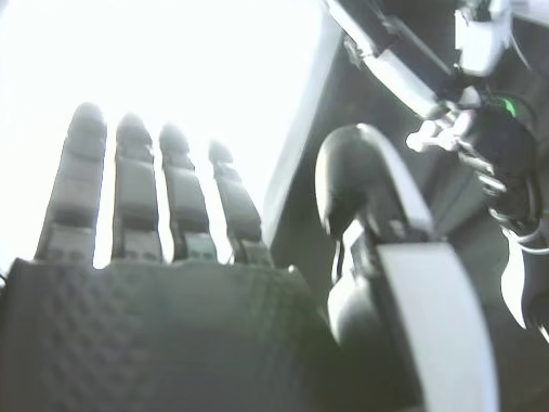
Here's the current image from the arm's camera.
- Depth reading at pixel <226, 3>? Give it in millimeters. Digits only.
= 465
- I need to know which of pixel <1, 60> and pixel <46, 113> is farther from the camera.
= pixel <46, 113>
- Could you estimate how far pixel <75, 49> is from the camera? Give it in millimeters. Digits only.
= 345
